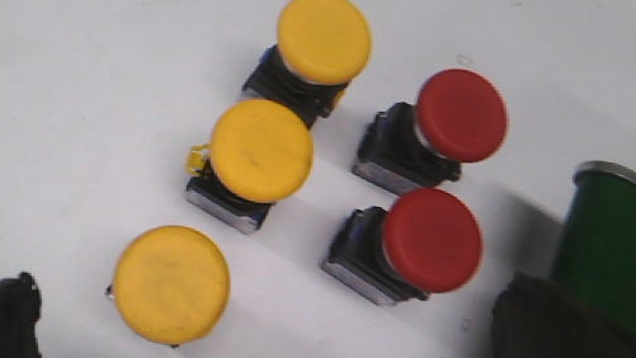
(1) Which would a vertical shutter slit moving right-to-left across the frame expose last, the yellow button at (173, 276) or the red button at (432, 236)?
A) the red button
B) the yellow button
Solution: B) the yellow button
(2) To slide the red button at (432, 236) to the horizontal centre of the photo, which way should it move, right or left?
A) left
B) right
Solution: A) left
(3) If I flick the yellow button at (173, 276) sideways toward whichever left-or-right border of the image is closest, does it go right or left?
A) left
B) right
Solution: A) left
